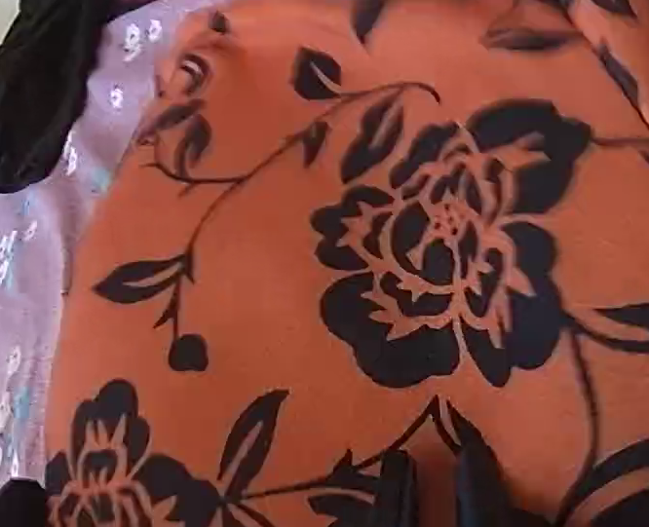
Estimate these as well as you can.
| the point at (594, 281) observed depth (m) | 0.100 |
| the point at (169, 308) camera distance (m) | 0.159 |
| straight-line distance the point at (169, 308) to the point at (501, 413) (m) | 0.093 |
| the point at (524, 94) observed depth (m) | 0.123 |
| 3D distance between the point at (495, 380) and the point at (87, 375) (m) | 0.116 |
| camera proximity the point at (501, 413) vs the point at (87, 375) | point at (501, 413) |
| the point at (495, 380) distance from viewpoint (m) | 0.109 |
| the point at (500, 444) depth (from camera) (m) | 0.104 |
